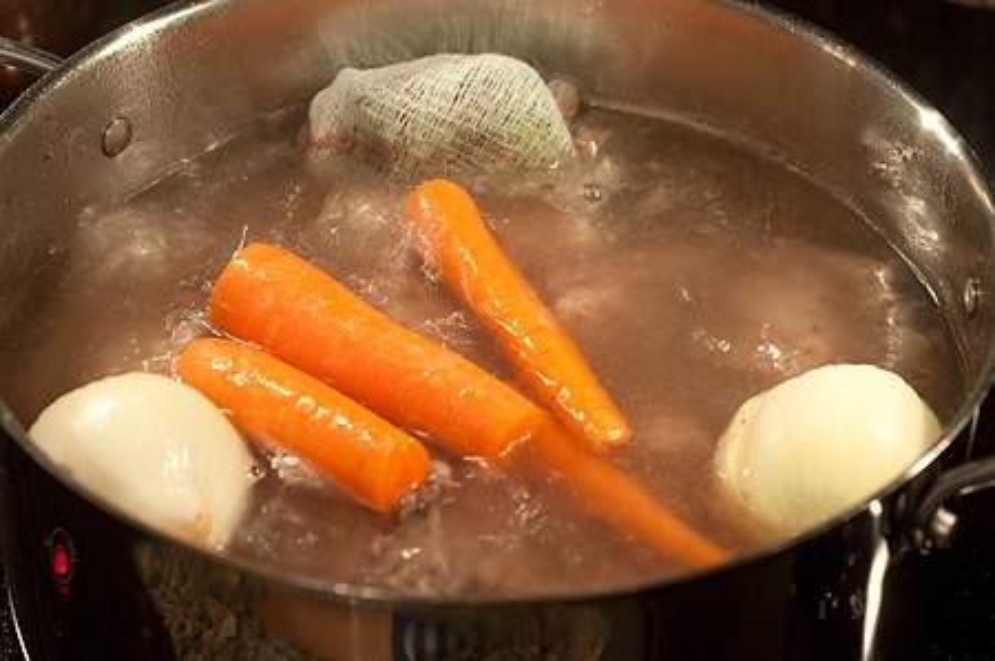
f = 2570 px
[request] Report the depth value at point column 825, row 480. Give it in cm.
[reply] Roughly 83.1 centimetres.
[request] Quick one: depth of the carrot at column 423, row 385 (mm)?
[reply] Close to 892 millimetres.
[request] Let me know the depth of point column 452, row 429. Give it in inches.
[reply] 34.6 inches or so.
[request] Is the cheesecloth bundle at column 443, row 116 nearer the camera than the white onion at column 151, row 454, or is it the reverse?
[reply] The white onion is closer to the camera.
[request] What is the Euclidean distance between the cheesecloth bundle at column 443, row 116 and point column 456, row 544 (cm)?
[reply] Just about 23.7 centimetres.
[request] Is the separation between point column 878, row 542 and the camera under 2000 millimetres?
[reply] yes
